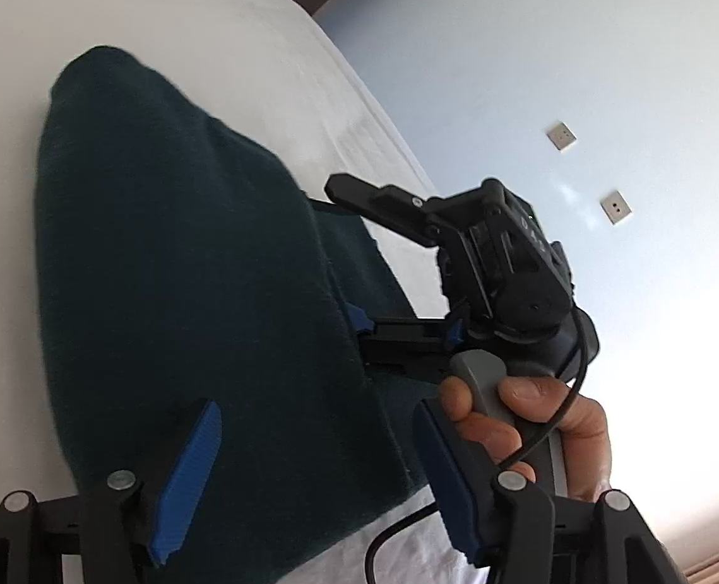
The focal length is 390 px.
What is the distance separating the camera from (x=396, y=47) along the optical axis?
1447 millimetres

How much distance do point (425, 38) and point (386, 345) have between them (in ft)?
5.421

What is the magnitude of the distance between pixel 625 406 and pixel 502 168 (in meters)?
0.950

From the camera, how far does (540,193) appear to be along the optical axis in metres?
1.203

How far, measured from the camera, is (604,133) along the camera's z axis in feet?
3.434

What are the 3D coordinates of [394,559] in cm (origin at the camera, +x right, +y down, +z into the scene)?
(2.6, 16.9, 20.1)

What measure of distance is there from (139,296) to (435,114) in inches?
59.38

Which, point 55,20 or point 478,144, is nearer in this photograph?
point 55,20

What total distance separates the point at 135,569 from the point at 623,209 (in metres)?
1.389

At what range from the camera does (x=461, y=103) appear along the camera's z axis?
133.4cm

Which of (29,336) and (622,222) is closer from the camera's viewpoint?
(29,336)

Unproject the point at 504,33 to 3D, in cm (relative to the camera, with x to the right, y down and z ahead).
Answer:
(60.6, -101.9, 120.2)

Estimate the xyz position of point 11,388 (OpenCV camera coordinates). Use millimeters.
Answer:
(-119, 34, 89)

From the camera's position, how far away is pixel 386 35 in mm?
1468

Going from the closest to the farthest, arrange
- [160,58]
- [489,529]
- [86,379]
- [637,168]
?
[489,529], [86,379], [160,58], [637,168]

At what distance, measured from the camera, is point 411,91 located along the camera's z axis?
1433 millimetres

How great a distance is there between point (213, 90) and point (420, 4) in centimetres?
161.5

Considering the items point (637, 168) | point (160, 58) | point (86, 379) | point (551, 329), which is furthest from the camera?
point (637, 168)

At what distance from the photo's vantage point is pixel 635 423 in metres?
1.039

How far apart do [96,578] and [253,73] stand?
473mm

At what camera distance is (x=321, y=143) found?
0.403 meters

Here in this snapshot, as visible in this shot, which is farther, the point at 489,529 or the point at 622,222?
the point at 622,222

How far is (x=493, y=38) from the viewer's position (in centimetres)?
123.2
